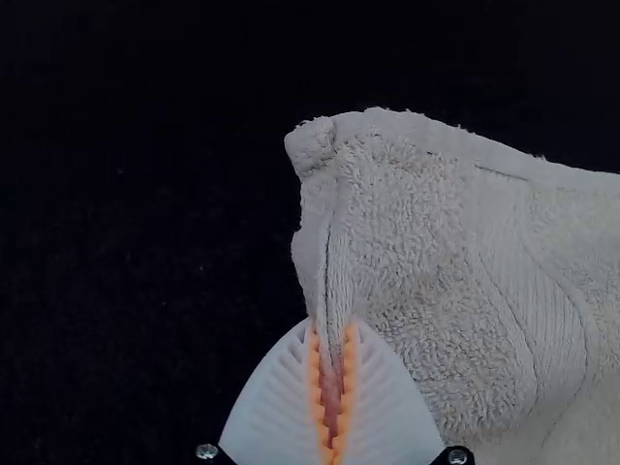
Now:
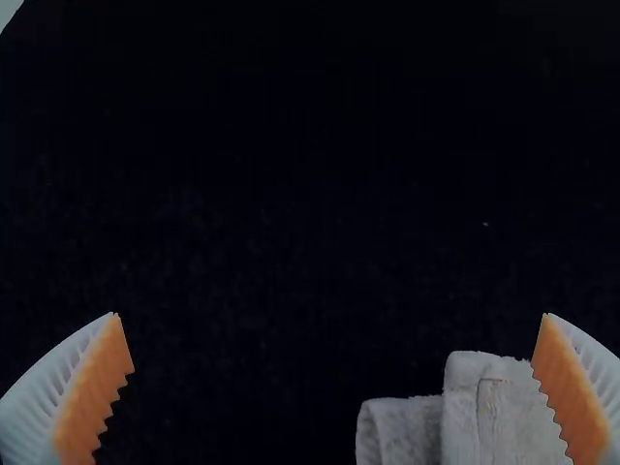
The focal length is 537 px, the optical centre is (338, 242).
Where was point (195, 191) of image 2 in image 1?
[42, 441]
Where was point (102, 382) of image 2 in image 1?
on the gripper
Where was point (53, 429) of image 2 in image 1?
on the gripper
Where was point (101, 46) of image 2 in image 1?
out of view
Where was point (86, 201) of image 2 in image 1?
out of view
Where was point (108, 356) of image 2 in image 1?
on the gripper
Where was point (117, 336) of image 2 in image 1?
on the gripper
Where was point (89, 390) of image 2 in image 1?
on the gripper
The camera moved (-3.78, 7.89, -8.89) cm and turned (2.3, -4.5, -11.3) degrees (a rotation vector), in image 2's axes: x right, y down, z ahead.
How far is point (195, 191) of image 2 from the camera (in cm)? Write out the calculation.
In image 1: (42, 441)
Lens distortion: too large to triangulate
Depth by eye ≈ 24.1 cm
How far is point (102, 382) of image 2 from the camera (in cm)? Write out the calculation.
In image 1: it moves with the camera, so can't triangulate
Depth by eye ≈ 9.7 cm
